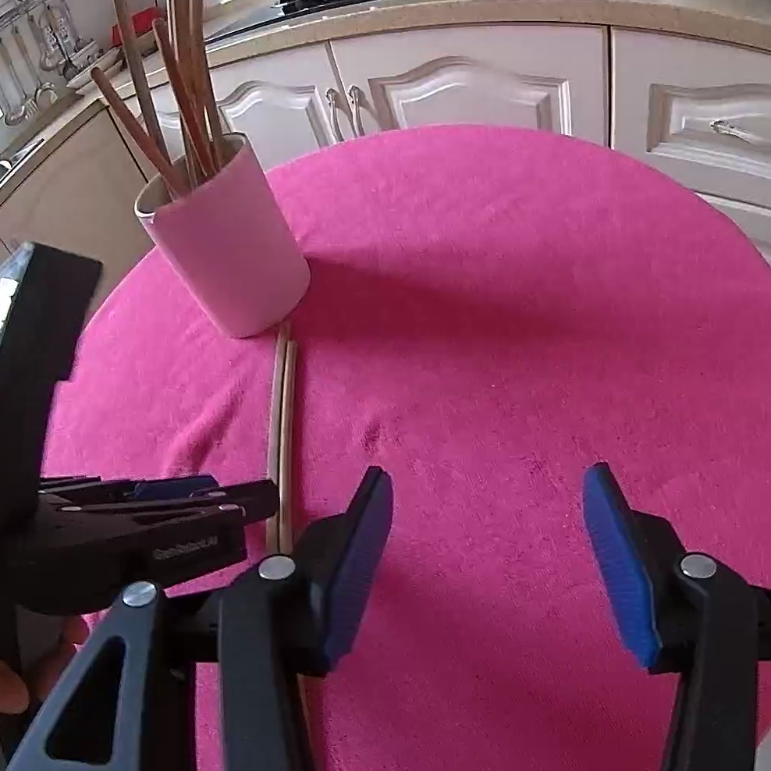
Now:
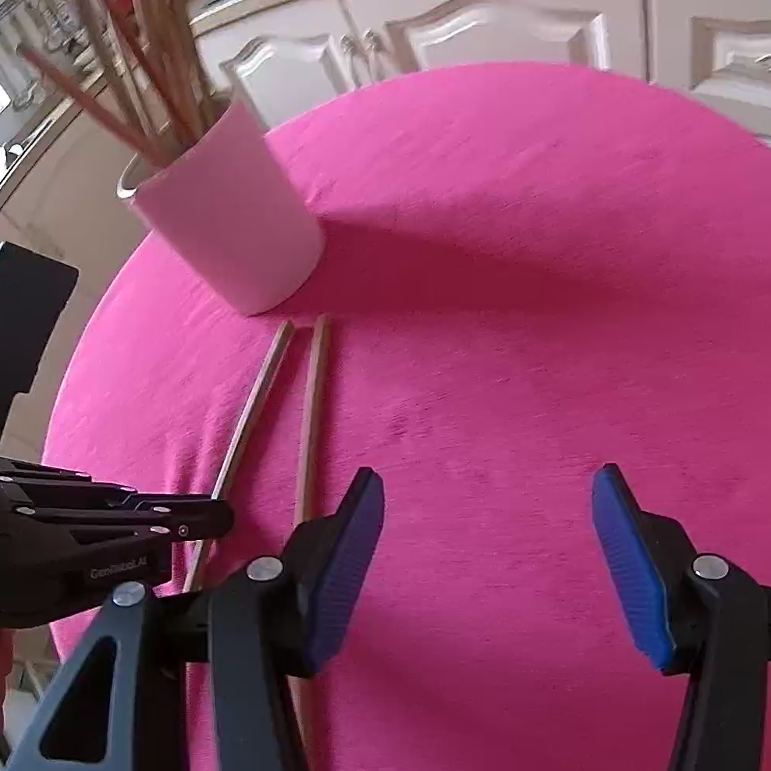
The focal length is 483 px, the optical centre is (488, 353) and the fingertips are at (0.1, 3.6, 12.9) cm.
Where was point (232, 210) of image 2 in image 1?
[236, 238]
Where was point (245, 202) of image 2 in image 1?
[248, 233]
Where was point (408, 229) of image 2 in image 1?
[387, 270]
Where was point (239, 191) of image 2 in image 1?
[244, 222]
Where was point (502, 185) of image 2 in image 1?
[471, 235]
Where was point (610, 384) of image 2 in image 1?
[560, 399]
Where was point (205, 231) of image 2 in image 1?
[211, 255]
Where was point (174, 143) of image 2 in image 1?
[188, 174]
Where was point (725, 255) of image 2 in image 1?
[665, 297]
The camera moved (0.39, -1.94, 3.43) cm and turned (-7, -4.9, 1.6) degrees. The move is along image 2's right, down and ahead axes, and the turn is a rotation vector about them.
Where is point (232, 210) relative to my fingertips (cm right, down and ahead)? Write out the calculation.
Same point in image 1: (236, 238)
Lens distortion: significant, but it mostly cancels in the depth
Without the rotation = (236, 238) rotated by (7, 4.9, -1.6) degrees = (275, 186)
Parallax in x = 275 - 232 = 43 px
Pixels from centre = 275 - 488 = -213 px
Depth = (focal length · move right - pixels from centre · move ahead) / parallax = (483 · 0.39 - (-213) · 3.43) / 43 = (188.37 - (-730.59)) / 43 = 918.96 / 43 = 21.4 cm
Right of the camera ≈ -13.1 cm
Down from the camera ≈ -7.3 cm
From the fingertips = (right, down, depth) - fingertips = (-13.1, -7.3, 21.4) - (0.1, 3.6, 12.9) = (-13.2, -10.9, 8.5) cm
Between the fingers? no
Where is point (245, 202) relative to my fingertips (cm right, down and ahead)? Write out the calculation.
Same point in image 1: (248, 233)
Lens distortion: significant, but it mostly cancels in the depth
Without the rotation = (248, 233) rotated by (7, 4.9, -1.6) degrees = (286, 180)
Parallax in x = 286 - 245 = 41 px
Pixels from centre = 286 - 488 = -202 px
Depth = (focal length · move right - pixels from centre · move ahead) / parallax = (483 · 0.39 - (-202) · 3.43) / 41 = (188.37 - (-692.86)) / 41 = 881.23 / 41 = 21.5 cm
Right of the camera ≈ -12.4 cm
Down from the camera ≈ -7.7 cm
From the fingertips = (right, down, depth) - fingertips = (-12.4, -7.7, 21.5) - (0.1, 3.6, 12.9) = (-12.5, -11.3, 8.6) cm
Between the fingers? no
